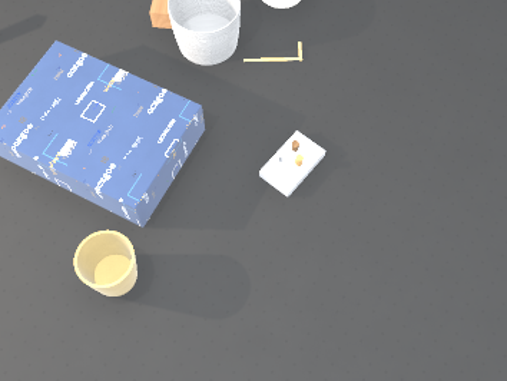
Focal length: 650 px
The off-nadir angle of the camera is 24°.
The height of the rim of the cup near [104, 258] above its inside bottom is 5 cm.
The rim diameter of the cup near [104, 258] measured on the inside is 6 cm.
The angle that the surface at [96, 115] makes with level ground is 0°.
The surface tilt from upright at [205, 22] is 88°.
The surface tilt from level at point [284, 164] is 2°.
